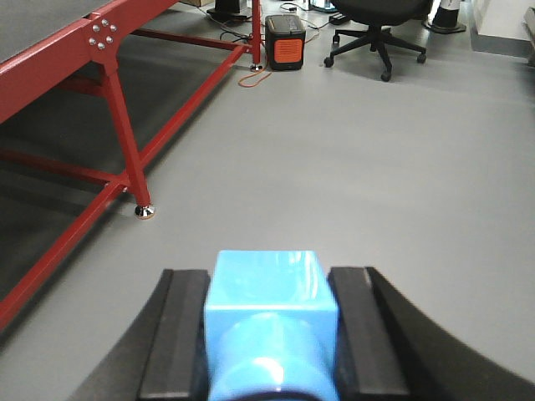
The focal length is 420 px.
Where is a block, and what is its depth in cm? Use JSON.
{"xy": [269, 317], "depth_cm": 9.4}
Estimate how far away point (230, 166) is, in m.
1.911
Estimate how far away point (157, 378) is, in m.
0.080
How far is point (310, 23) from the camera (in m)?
3.206
